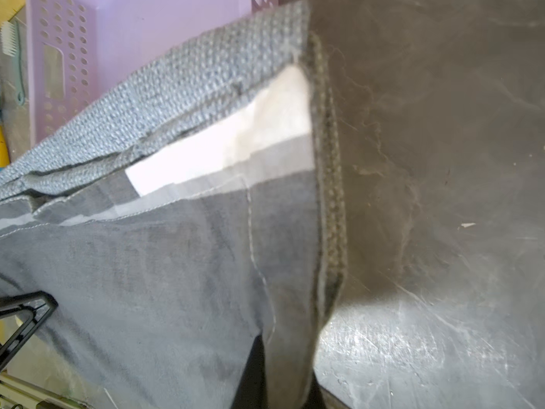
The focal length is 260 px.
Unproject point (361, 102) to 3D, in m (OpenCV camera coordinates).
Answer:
(0.080, -0.085, 0.232)

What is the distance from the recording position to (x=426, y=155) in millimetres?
211

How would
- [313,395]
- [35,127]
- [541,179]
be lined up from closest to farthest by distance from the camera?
[313,395] < [541,179] < [35,127]

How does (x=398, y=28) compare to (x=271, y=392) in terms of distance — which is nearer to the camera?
(x=271, y=392)

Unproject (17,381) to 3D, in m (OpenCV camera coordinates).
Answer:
(-0.542, 0.350, 0.555)

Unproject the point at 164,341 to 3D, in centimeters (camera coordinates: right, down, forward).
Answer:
(-6.5, 7.7, 15.7)

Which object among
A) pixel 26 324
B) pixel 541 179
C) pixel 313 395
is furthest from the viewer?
pixel 26 324

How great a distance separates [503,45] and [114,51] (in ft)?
1.511

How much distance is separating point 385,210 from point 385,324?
0.092 metres

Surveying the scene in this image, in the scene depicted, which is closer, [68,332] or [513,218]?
[513,218]

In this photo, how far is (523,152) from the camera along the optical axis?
184mm

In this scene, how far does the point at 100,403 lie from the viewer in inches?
16.42

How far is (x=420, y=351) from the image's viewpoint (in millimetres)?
216

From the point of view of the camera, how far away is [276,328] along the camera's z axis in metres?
0.082

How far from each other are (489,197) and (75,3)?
22.13 inches

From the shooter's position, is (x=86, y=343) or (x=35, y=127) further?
(x=35, y=127)

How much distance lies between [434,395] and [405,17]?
0.290 meters

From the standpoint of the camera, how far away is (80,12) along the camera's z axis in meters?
0.387

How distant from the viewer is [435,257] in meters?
0.210

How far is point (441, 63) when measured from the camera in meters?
0.205

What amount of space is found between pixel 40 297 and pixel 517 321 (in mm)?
357

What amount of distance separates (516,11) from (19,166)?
33.1cm

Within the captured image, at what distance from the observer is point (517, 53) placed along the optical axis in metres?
0.184
